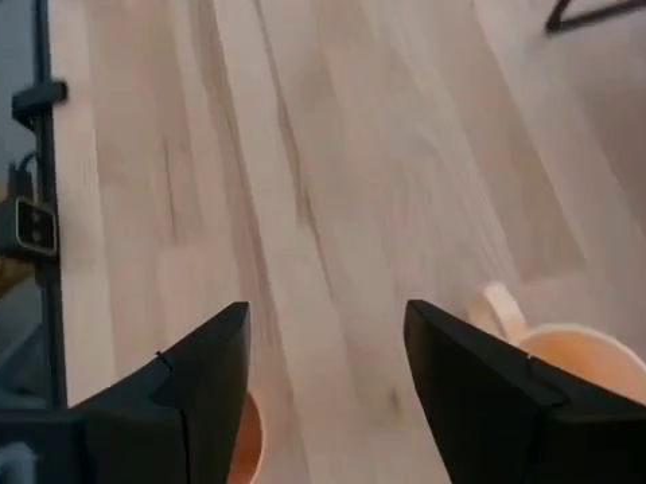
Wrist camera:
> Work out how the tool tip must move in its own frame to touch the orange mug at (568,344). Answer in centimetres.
14.3 centimetres to the right, 7.7 centimetres down and 10.3 centimetres forward
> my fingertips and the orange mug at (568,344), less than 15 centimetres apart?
No
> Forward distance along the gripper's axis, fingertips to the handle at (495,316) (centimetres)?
Approximately 12.4 centimetres
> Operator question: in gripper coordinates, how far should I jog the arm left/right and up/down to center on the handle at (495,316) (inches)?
4.4 inches to the right and 2.8 inches down
